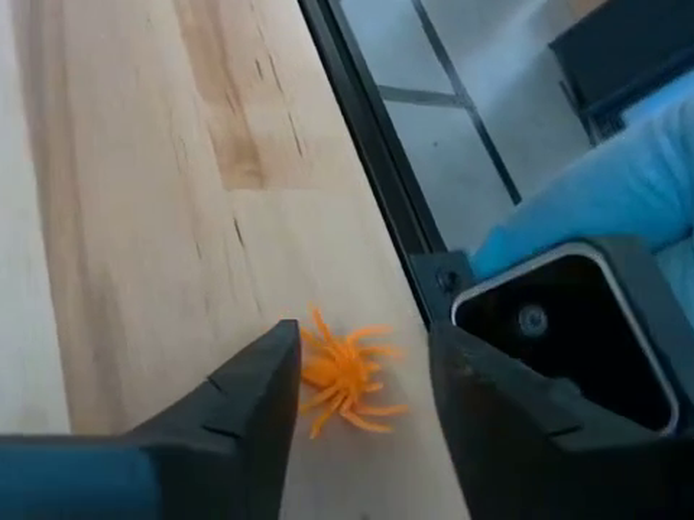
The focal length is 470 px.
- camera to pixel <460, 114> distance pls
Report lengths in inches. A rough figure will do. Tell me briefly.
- Pixel <460, 114> is at a depth of 67 in.
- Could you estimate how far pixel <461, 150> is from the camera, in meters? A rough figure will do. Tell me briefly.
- The distance between the lens and pixel <461, 150> is 1.64 m.
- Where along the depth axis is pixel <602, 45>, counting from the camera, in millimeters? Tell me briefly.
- From the viewpoint of this photo, pixel <602, 45> is 2243 mm away.
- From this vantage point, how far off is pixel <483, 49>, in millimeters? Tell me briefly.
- The depth of pixel <483, 49> is 1982 mm.
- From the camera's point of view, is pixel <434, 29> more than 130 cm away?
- yep
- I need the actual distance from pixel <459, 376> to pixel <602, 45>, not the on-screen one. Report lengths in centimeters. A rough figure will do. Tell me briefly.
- The straight-line distance between pixel <459, 376> and pixel <602, 45> is 267 cm.
